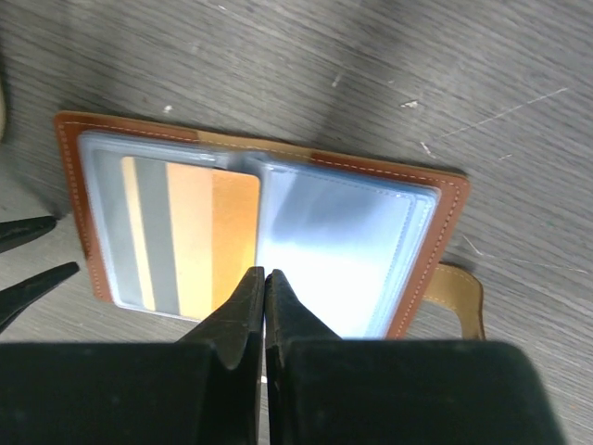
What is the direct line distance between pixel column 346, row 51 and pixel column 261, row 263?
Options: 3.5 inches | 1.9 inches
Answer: 3.5 inches
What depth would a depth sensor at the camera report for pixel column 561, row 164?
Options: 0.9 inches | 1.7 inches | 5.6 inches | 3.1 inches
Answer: 5.6 inches
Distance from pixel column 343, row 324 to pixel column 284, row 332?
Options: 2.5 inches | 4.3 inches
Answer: 4.3 inches
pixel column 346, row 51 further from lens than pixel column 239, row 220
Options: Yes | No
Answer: No
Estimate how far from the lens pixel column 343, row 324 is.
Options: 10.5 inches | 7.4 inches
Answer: 7.4 inches
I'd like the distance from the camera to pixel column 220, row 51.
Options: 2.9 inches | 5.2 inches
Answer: 5.2 inches
